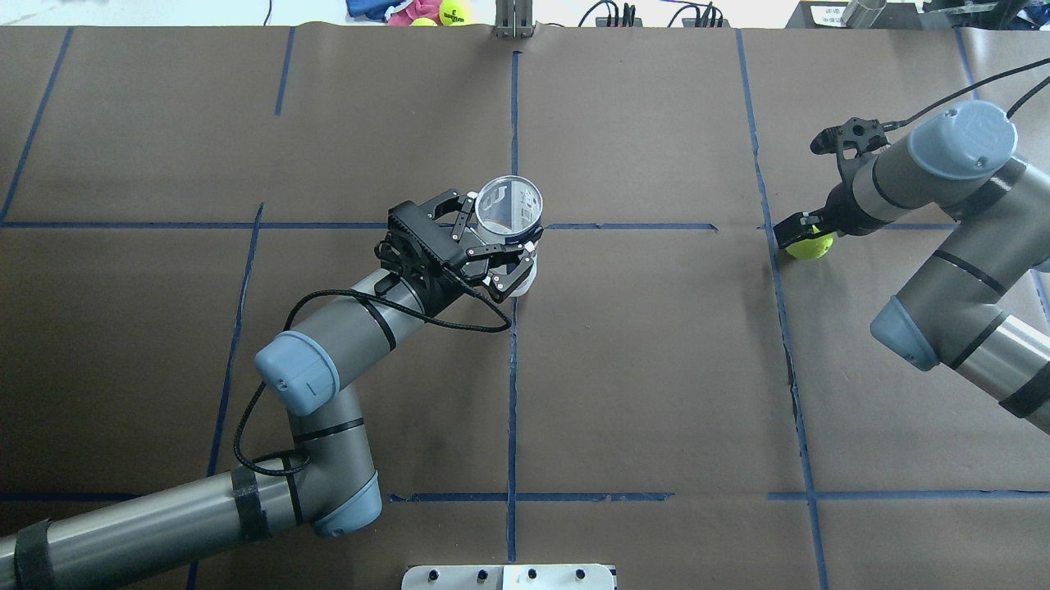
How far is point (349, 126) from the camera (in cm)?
96.0
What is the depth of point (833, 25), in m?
1.05
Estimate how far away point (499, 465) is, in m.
0.77
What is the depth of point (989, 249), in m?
0.56
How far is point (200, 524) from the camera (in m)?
0.54
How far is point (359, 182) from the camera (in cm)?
92.7
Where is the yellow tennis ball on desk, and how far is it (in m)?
(450, 12), 1.124 m
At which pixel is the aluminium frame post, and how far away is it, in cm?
(513, 18), 99.1 cm
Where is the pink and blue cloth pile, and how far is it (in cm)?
(390, 12), 115.9 cm
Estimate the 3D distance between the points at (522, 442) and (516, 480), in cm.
4.9
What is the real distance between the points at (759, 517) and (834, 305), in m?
0.33
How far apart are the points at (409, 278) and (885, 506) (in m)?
0.69
